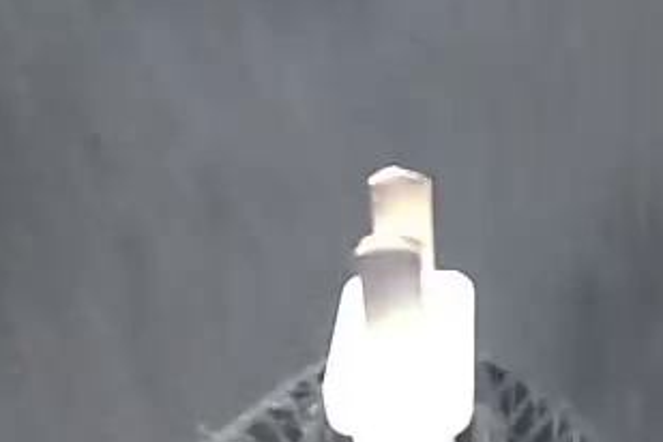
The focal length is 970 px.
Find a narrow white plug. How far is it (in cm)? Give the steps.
Location: (400, 365)
Edge pixels: (325, 384), (473, 384)
Span in pixels = 473 - 325 = 148 px
Actual span ≈ 1.8 cm
Depth = focal length · actual span / span in pixels = 970 · 1.8 / 148 = 11.8 cm
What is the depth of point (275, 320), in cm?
16.9
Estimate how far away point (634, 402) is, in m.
0.177
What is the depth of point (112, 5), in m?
0.158
